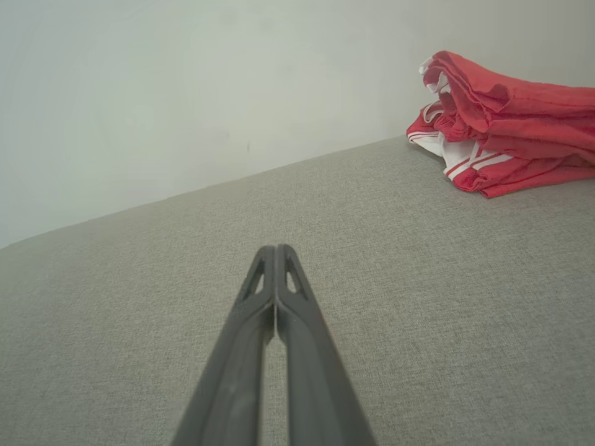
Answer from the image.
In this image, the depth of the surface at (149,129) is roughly 615mm.
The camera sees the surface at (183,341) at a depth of 215mm.
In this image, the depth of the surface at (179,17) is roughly 528mm.
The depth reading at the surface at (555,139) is 236mm.
